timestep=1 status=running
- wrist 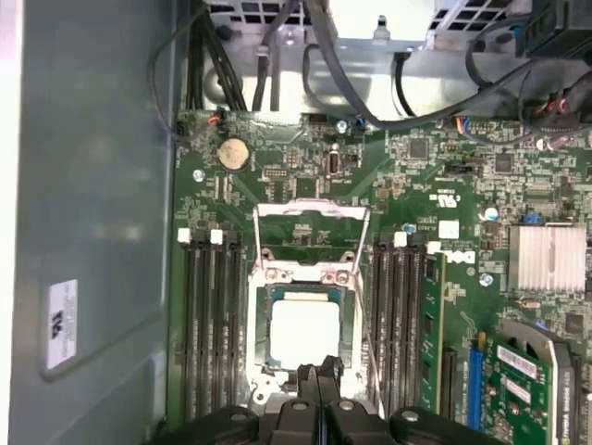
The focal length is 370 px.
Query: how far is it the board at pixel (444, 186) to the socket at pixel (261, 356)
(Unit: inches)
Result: My estimate is 6.6 inches.
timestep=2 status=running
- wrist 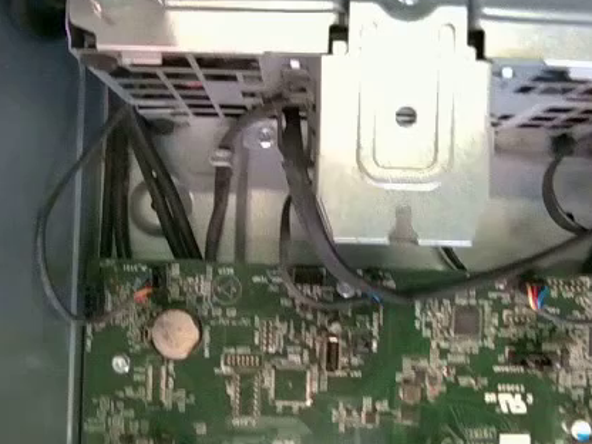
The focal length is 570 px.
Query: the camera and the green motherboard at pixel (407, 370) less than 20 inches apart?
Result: yes
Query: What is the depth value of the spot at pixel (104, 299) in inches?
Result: The camera is 9.4 inches from the spot at pixel (104, 299).
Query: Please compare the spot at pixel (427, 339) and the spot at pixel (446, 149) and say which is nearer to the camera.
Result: The spot at pixel (446, 149) is the nearer one.
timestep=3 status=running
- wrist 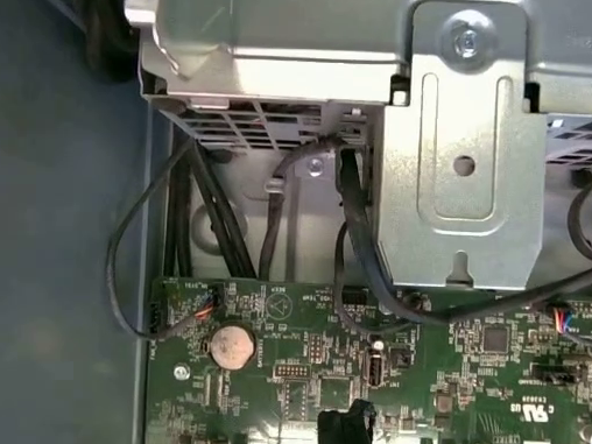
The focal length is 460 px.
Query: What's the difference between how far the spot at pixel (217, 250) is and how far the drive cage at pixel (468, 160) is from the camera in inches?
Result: 4.0 inches behind.
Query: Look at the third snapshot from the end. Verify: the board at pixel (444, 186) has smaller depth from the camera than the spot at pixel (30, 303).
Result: no
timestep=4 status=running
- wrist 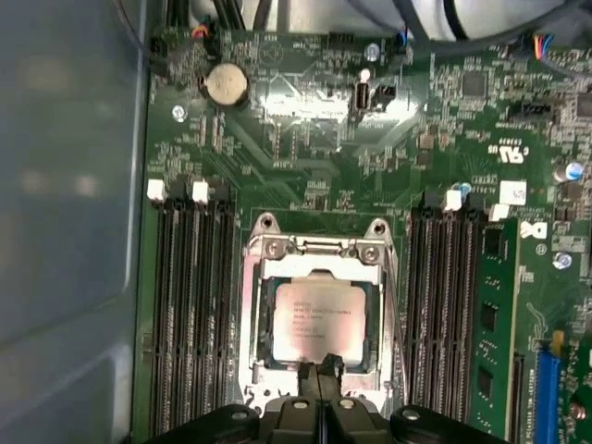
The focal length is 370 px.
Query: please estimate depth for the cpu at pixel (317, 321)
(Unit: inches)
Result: Estimated at 6.9 inches.
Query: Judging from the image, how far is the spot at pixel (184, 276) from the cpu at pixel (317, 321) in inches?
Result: Somewhere around 2.7 inches.
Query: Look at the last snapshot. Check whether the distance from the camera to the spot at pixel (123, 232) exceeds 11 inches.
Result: no
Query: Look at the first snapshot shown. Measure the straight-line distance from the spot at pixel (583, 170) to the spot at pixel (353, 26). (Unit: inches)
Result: approx 7.7 inches
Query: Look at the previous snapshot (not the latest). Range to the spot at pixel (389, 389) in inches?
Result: It's about 8.4 inches away.
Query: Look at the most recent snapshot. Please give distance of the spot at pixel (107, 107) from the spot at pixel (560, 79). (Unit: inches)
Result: 8.5 inches
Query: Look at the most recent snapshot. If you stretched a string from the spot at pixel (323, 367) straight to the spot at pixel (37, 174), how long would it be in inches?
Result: 4.9 inches
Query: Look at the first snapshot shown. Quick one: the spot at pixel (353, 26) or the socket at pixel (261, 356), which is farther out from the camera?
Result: The socket at pixel (261, 356) is the more distant one.
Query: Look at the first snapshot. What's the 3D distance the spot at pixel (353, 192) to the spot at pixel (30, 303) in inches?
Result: Close to 7.3 inches.
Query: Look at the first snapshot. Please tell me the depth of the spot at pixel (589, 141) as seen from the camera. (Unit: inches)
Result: Roughly 9.7 inches from the viewpoint.
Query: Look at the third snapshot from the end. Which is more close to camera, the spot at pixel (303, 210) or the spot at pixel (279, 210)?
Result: Going with the spot at pixel (303, 210).
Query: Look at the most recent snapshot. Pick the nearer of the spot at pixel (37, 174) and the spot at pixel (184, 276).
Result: The spot at pixel (37, 174).
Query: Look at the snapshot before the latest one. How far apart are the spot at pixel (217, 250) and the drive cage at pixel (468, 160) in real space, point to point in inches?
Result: The distance is about 5.5 inches.
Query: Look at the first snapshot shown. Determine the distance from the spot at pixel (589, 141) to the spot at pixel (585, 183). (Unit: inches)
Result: It comes to 1.1 inches.
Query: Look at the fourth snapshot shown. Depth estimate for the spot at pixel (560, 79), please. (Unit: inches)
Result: It's roughly 7.2 inches from the lens.
